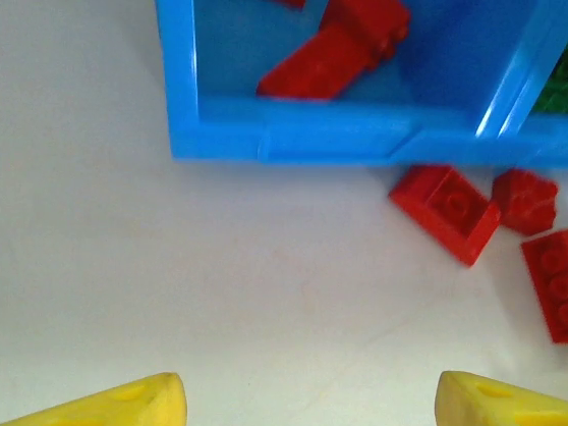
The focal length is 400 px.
<question>Which way in the image should the gripper move, vertically, to back off from the blue tray at pixel 453,97? Select up or down.
1. down
2. up</question>
<answer>1</answer>
<question>Alignment check: must the red lego at pixel 436,196 move left or right in the picture to be in line with the fixed gripper?
1. right
2. left</question>
<answer>2</answer>
<question>If the gripper were moved 20 centimeters forward, would its fingertips stop short of the blue tray at pixel 453,97?
1. Yes
2. No</question>
<answer>2</answer>
<question>left or right: which way should the blue tray at pixel 453,97 move to be centred horizontally in the shot?
1. left
2. right</question>
<answer>1</answer>
<question>Would a 7.6 centimeters forward shift leave the gripper's fingertips beyond the red lego at pixel 436,196?
1. Yes
2. No</question>
<answer>2</answer>
